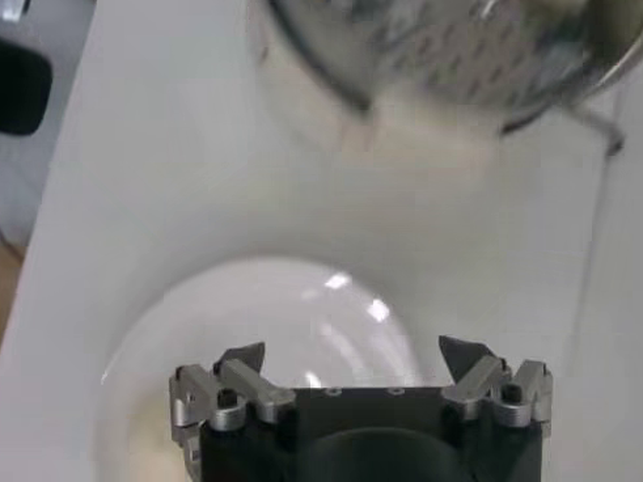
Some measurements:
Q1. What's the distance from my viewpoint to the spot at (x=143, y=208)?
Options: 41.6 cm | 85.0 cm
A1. 41.6 cm

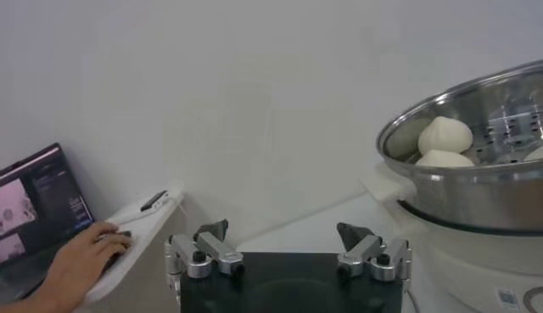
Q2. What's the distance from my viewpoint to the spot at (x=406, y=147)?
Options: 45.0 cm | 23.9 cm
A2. 45.0 cm

